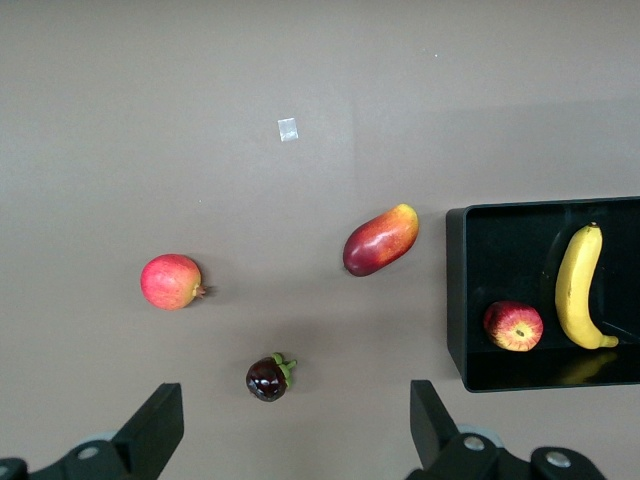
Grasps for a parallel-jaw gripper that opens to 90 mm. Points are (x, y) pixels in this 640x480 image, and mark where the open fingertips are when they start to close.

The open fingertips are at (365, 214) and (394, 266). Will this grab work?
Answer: Yes

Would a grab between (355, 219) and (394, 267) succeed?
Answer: Yes

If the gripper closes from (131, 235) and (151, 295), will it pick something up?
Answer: No

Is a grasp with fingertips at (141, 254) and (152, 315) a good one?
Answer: No

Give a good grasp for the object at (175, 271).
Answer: [[155, 253], [191, 307]]

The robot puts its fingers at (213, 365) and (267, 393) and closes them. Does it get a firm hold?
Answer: No

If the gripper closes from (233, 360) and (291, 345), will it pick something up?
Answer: No

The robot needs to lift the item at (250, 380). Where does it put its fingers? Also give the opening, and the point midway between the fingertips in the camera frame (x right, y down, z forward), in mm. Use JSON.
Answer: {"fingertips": [[242, 367], [297, 383]], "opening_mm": 83, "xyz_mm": [-78, 191, 562]}

